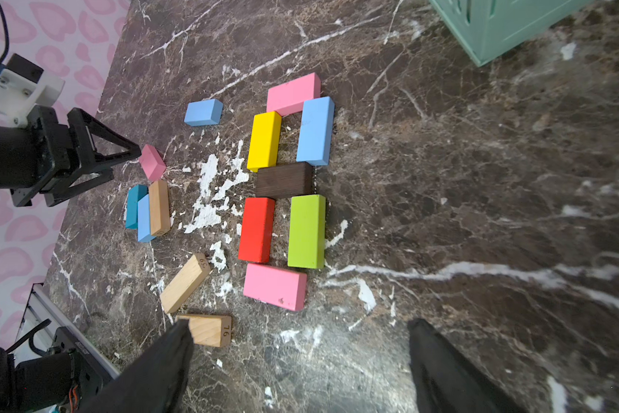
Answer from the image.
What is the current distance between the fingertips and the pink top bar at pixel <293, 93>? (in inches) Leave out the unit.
8.8
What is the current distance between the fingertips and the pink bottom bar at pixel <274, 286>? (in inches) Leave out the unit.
5.3
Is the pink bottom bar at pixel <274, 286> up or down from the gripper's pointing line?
down
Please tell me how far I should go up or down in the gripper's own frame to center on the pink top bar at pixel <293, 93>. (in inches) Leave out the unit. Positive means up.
2.3
